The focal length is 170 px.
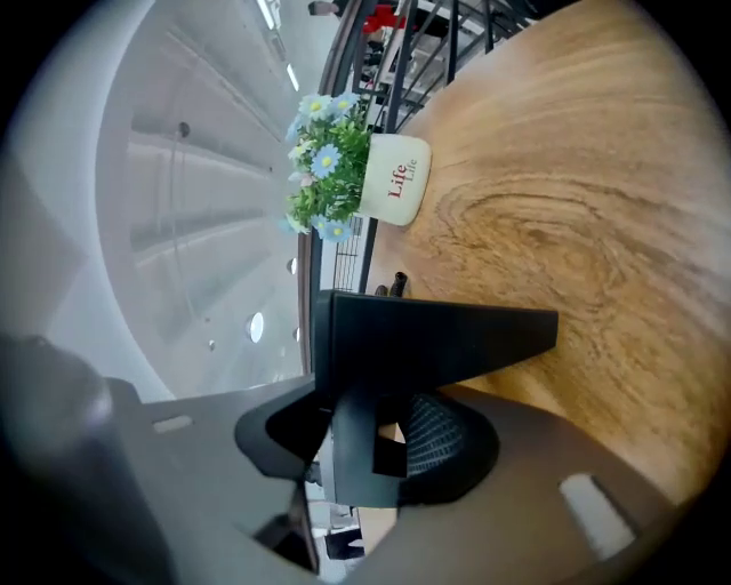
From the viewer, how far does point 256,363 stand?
13.337 ft

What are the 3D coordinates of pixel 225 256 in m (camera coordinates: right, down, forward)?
(-3.159, -0.770, 3.135)

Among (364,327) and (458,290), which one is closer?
(364,327)

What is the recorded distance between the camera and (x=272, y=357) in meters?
4.724

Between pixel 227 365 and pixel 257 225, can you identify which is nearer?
pixel 227 365

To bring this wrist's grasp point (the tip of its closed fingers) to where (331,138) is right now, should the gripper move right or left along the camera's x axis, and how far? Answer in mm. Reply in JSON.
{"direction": "left", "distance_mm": 32}

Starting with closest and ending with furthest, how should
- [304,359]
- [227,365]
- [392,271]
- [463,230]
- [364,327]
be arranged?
1. [364,327]
2. [463,230]
3. [392,271]
4. [304,359]
5. [227,365]

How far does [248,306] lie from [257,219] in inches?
94.92

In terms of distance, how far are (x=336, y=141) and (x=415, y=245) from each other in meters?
0.158

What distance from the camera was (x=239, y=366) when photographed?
11.034 ft

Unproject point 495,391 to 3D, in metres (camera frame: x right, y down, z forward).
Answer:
(0.083, 0.066, 0.088)

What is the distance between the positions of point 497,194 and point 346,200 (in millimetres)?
168

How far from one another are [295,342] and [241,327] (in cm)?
240.0

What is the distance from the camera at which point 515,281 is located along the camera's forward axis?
0.279ft

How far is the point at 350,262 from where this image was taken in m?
5.483

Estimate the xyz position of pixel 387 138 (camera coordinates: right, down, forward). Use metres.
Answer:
(0.024, -0.186, 0.168)

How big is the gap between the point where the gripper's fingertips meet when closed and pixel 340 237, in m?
0.163

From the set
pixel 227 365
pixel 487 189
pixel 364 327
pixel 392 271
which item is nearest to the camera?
pixel 364 327

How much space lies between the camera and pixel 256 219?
4.085 meters

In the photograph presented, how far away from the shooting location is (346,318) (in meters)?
0.068

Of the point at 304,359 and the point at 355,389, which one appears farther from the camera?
the point at 304,359

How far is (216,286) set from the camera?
2.878 metres

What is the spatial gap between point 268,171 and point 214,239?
8.570 feet

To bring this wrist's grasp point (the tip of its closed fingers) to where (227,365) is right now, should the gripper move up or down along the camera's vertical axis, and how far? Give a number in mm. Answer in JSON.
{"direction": "down", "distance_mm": 1555}

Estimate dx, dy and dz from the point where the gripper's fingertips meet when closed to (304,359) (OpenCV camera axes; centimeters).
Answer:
(-29.7, 27.2, 65.5)

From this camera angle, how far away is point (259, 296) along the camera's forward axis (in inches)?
177.45

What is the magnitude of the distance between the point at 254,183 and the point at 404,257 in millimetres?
5310
